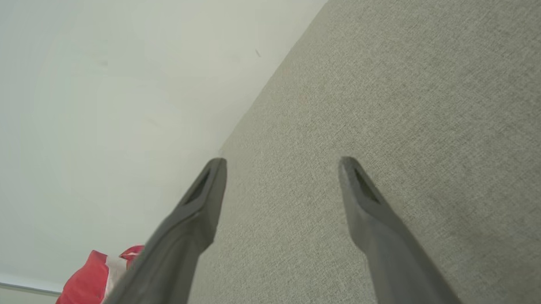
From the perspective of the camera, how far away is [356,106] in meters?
0.220

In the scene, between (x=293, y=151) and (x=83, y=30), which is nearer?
(x=293, y=151)

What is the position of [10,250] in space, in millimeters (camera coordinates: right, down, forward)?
(-791, 301, 898)

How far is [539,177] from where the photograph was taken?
0.116 m

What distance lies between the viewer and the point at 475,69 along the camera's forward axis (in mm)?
151

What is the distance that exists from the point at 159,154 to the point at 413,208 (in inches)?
26.04

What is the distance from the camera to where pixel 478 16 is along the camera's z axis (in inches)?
6.29

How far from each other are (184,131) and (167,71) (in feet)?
0.494

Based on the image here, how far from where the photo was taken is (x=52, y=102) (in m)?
0.607

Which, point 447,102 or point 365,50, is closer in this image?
point 447,102

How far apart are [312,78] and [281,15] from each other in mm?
298

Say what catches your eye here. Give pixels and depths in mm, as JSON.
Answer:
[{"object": "garment", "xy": [82, 298], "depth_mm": 468}]

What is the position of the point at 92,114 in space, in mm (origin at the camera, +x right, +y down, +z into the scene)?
(-386, -81, 632)

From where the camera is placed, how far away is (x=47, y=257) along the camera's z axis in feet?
3.060

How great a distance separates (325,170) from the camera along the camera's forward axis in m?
0.222

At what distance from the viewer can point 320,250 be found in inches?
7.90

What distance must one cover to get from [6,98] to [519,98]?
0.817 meters
